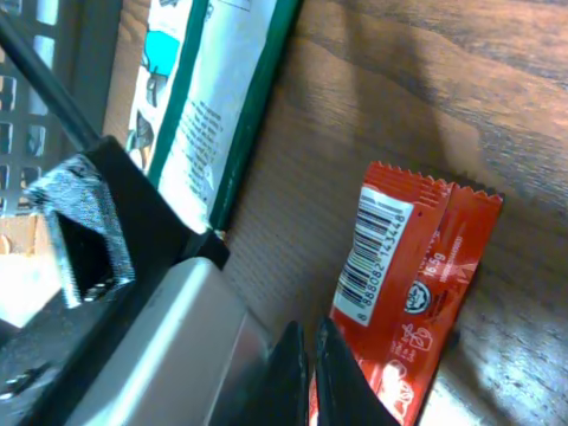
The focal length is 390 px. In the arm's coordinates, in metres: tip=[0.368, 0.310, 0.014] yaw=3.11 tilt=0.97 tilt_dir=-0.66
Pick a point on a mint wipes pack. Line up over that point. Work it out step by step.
Mint wipes pack: at (208, 58)
Where the gripper would land: (303, 352)
Offset right in the image: about -0.074 m
Offset up in the image: about 0.106 m
Image right, in the arm's axes = (cos(yaw), sin(yaw)) = (cos(3.11), sin(3.11)) = (-1.000, 0.032)
Image up, in the arm's axes = (-sin(yaw), cos(yaw)) = (-0.032, -1.000)
Move = offset right * image right + offset up * image up = -0.074 * (-1.000, 0.032) + 0.106 * (-0.032, -1.000) = (0.071, -0.108) m
Goal = tip + move = (0.368, 0.310) + (0.071, -0.108) = (0.439, 0.202) m
Distance to move = sqrt(0.071^2 + (-0.108)^2) = 0.129 m
Lined up already (within 0.02 m)? 0.129 >= 0.02, so no
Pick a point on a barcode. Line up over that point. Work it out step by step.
Barcode: at (382, 211)
Where the gripper would land: (303, 352)
Offset right in the image: about 0.009 m
Offset up in the image: about 0.035 m
Image right, in the arm's axes = (cos(yaw), sin(yaw)) = (cos(3.11), sin(3.11)) = (-1.000, 0.032)
Image up, in the arm's axes = (-sin(yaw), cos(yaw)) = (-0.032, -1.000)
Move = offset right * image right + offset up * image up = 0.009 * (-1.000, 0.032) + 0.035 * (-0.032, -1.000) = (-0.010, -0.035) m
Goal = tip + move = (0.368, 0.310) + (-0.010, -0.035) = (0.358, 0.275) m
Distance to move = sqrt((-0.010)^2 + (-0.035)^2) = 0.036 m
Lined up already (within 0.02 m)? 0.036 >= 0.02, so no
